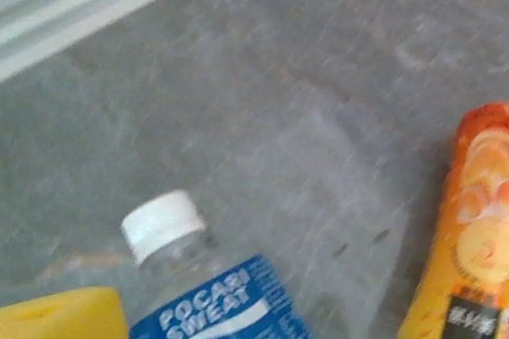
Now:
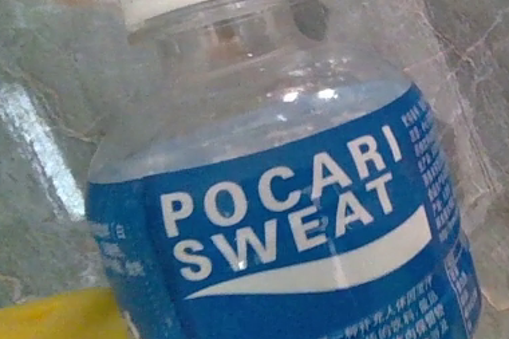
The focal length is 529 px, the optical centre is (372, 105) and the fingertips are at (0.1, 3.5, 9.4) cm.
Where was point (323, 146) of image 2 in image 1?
[217, 280]
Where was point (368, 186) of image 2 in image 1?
[234, 294]
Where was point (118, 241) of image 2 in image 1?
out of view
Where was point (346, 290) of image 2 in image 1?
[230, 335]
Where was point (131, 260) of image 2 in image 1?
out of view
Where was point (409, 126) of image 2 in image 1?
[253, 268]
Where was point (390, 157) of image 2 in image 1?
[245, 279]
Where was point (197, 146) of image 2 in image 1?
[170, 293]
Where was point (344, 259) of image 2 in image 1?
[228, 323]
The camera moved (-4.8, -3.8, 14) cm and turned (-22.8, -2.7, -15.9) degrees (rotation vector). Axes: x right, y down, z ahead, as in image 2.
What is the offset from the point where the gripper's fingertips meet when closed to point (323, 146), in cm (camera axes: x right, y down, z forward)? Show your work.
Same point in image 1: (217, 280)
Lens distortion: small
Without the rotation = (217, 280) rotated by (22.8, 2.7, 15.9) degrees = (237, 22)
Parallax in y = 22 - 146 = -124 px
Pixels from centre = 22 - 105 = -83 px
Depth = (focal length · move down - pixels from centre · move ahead) / parallax = (529 · (-3.8) - (-83) · 14) / (-124) = (-2010.2 - (-1162)) / (-124) = -848.2 / (-124) = 6.8 cm
Right of the camera = (x - centre x) · depth / focal length = (323 - 372) · 6.8 / 529 = -0.6 cm
Down from the camera = (y - centre y) · depth / focal length = (146 - 105) · 6.8 / 529 = 0.5 cm
Offset = (right, down, depth) - fingertips = (-0.6, 0.5, 6.8) - (0.1, 3.5, 9.4) = (-0.7, -3.0, -2.6) cm
If I closed now, would that point be between the fingertips? no
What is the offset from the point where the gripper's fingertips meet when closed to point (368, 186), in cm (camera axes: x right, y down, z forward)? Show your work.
Same point in image 1: (234, 294)
Lens distortion: small
Without the rotation = (234, 294) rotated by (22.8, 2.7, 15.9) degrees = (250, 39)
Parallax in y = 39 - 186 = -147 px
Pixels from centre = 39 - 105 = -66 px
Depth = (focal length · move down - pixels from centre · move ahead) / parallax = (529 · (-3.8) - (-66) · 14) / (-147) = (-2010.2 - (-924)) / (-147) = -1086.2 / (-147) = 7.4 cm
Right of the camera = (x - centre x) · depth / focal length = (368 - 372) · 7.4 / 529 = -0.1 cm
Down from the camera = (y - centre y) · depth / focal length = (186 - 105) · 7.4 / 529 = 1.1 cm
Offset = (right, down, depth) - fingertips = (-0.1, 1.1, 7.4) - (0.1, 3.5, 9.4) = (-0.2, -2.4, -2.0) cm
If I closed now, would that point be between the fingertips? no
